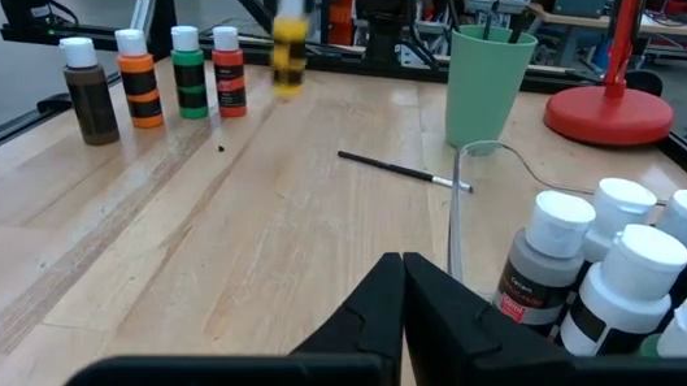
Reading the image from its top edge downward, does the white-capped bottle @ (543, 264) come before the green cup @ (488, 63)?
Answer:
no
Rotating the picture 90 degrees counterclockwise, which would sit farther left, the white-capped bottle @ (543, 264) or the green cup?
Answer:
the green cup
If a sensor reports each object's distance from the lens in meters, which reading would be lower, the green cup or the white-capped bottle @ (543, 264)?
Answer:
the white-capped bottle
